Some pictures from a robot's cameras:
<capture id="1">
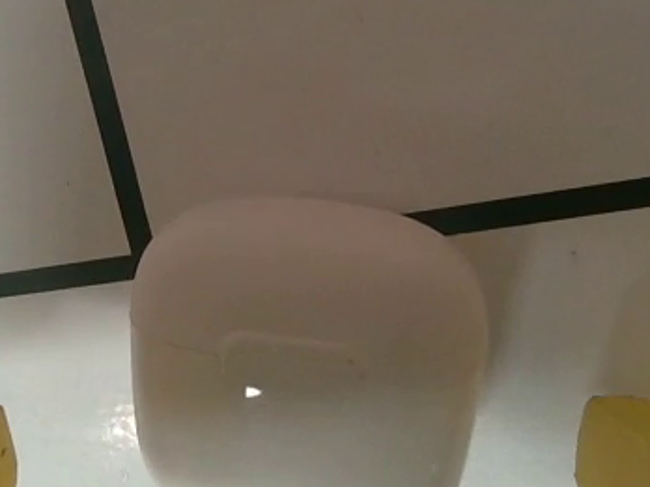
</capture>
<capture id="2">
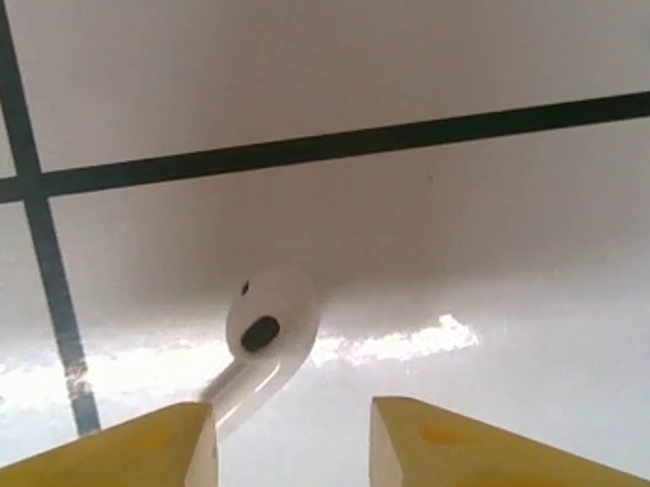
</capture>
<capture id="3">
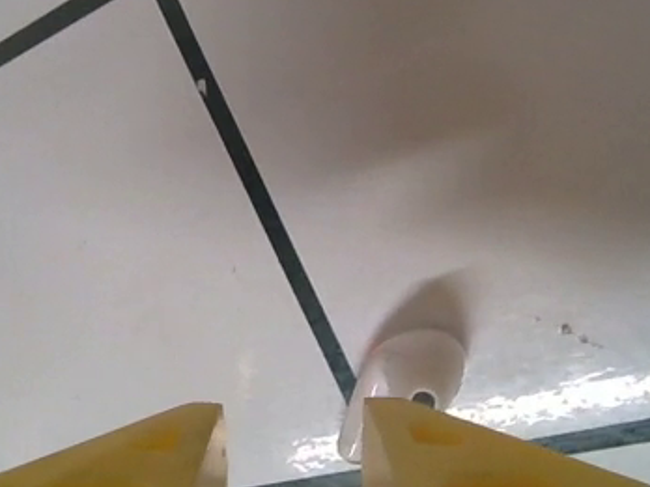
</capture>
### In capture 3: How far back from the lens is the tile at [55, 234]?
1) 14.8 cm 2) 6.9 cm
1)

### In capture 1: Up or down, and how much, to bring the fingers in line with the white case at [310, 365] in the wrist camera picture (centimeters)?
Up by 1.0 cm.

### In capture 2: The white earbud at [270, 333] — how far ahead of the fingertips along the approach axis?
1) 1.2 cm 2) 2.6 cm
2)

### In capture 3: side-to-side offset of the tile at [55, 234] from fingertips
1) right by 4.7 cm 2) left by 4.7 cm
2)

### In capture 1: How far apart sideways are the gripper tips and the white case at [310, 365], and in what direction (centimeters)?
Right by 0.2 cm.

